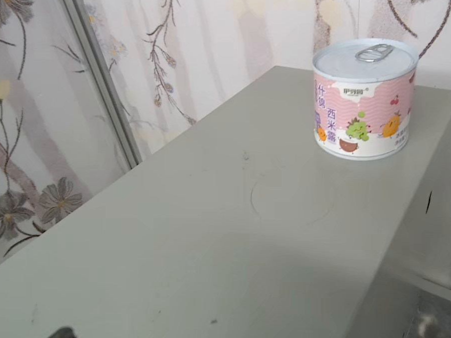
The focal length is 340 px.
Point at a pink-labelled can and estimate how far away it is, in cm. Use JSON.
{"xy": [365, 71], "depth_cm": 23.8}
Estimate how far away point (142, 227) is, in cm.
23.9
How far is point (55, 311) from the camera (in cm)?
19.5
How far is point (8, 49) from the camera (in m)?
0.661
